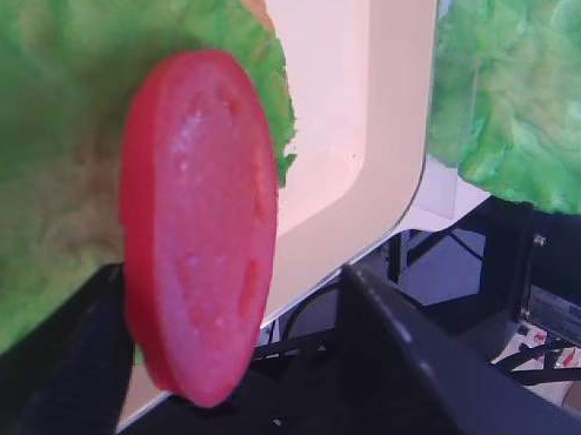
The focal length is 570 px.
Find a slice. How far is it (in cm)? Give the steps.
Location: (199, 164)
Edges: (198, 51), (198, 405)
Size in the image = 405 - 51 = 354 px
Actual size ≈ 7.4 cm
Depth = focal length · actual size / size in the image = 570 · 7.4 / 354 = 11.9 cm
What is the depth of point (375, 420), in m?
0.097
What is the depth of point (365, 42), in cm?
24.1
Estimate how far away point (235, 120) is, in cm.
13.4
